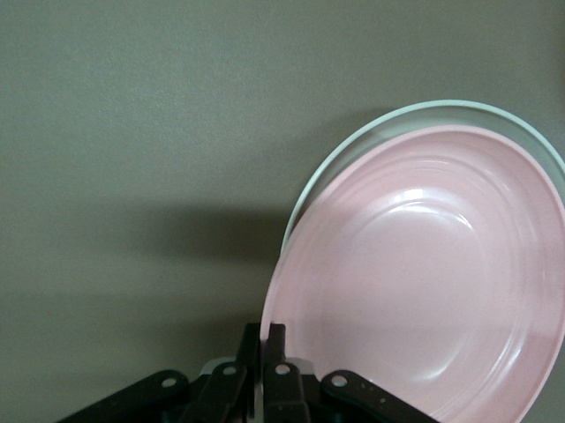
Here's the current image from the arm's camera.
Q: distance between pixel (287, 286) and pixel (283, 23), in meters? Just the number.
0.145
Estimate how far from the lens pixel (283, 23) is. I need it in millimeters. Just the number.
191
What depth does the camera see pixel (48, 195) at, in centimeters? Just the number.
18.4
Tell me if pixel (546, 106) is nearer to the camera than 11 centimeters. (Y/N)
N.
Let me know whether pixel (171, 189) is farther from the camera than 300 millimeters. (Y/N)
N.
